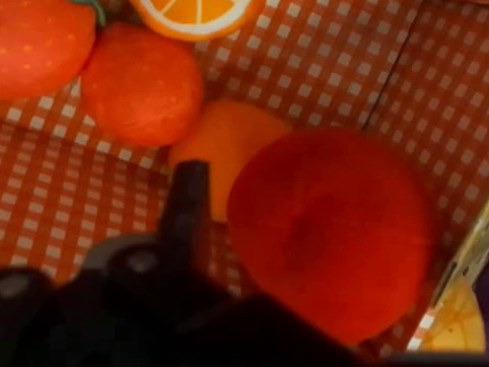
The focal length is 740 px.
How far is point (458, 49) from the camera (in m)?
0.32
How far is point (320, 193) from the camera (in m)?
0.25
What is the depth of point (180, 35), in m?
0.30
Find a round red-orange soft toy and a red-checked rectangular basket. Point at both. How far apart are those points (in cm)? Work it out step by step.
Round red-orange soft toy: pixel (330, 205), depth ≈ 25.1 cm
Red-checked rectangular basket: pixel (416, 48), depth ≈ 34.1 cm
Difference in the image plane ≈ 7.6 cm
Depth difference = 34.1 − 25.1 = 9.0 cm
Straight-line distance = √(difference in the image plane² + depth difference²) = √(7.6² + 9.0²) = 11.8 cm
